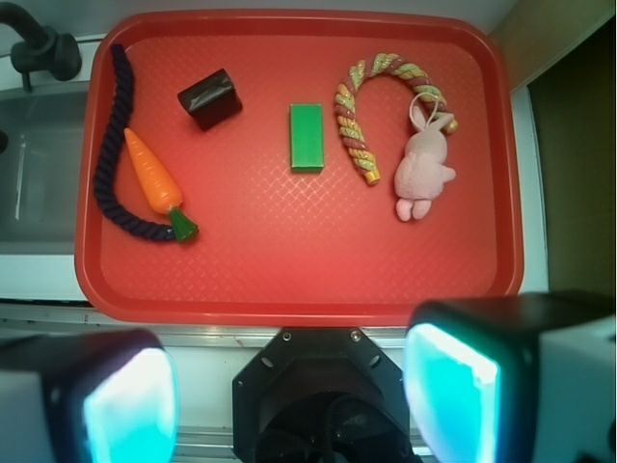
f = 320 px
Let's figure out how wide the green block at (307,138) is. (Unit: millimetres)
29 mm
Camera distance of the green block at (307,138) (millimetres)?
281 mm
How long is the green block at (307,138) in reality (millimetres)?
61 mm
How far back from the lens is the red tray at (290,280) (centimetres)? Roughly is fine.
29 cm
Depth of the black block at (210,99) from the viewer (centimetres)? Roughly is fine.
26 cm
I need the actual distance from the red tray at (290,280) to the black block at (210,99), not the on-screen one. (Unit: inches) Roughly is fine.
7 in
